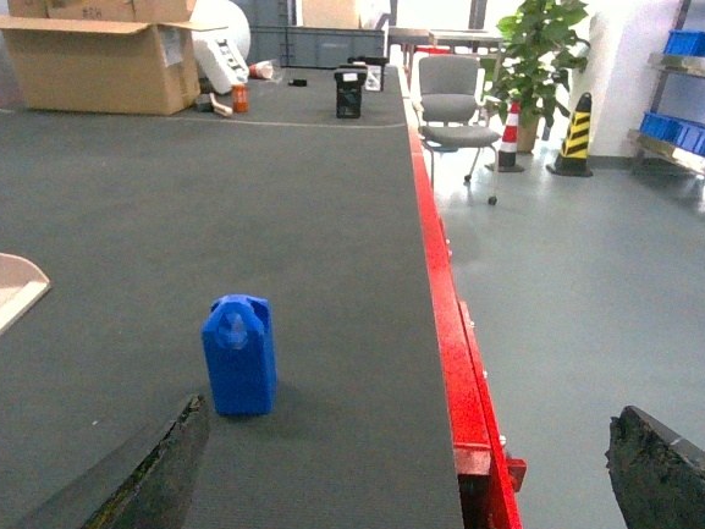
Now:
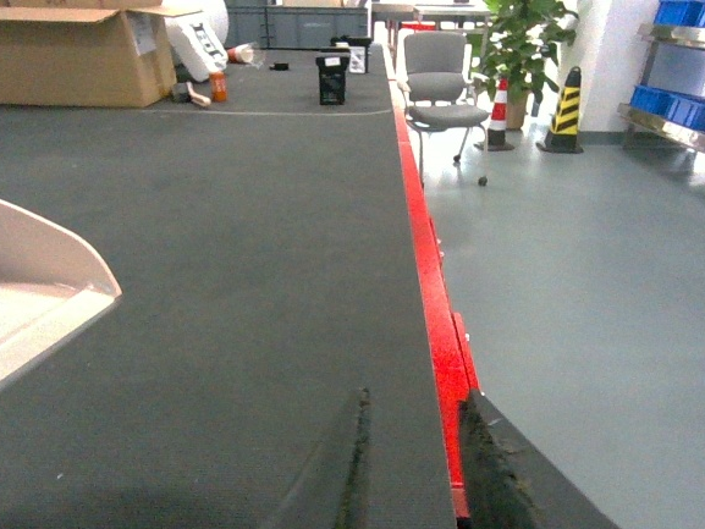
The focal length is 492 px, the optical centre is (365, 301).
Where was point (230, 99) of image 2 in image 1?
[250, 110]
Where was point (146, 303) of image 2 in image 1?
[171, 283]
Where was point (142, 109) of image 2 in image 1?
[167, 116]
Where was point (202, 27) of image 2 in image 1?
[226, 43]
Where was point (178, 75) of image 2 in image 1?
[202, 86]
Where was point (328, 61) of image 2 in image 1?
[345, 77]
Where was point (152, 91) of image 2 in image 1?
[177, 100]
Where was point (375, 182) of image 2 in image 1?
[388, 187]
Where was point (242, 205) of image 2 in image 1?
[261, 204]
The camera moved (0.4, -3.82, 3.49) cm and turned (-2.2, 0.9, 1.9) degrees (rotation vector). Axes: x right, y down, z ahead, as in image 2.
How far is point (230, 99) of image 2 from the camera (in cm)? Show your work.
In image 1: (250, 110)
Lens distortion: small
With the camera's turn undone = (250, 110) rotated by (2.2, -0.9, -1.9) degrees = (233, 91)
Disparity in y = 91 - 99 = -8 px, too small to triangulate
Depth by eye ~ 157.1 cm
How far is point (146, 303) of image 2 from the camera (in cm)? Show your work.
In image 1: (171, 283)
Lens distortion: small
With the camera's turn undone = (171, 283) rotated by (2.2, -0.9, -1.9) degrees = (161, 271)
Disparity in y = 271 - 303 = -32 px
Pixels from centre = 271 - 301 = -30 px
Depth = (focal length * move down - pixels from centre * move ahead) / disparity = (492 * (-3.82) - (-30) * 3.49) / (-32) = (-1879.44 - (-104.7)) / (-32) = -1774.74 / (-32) = 55.5 cm
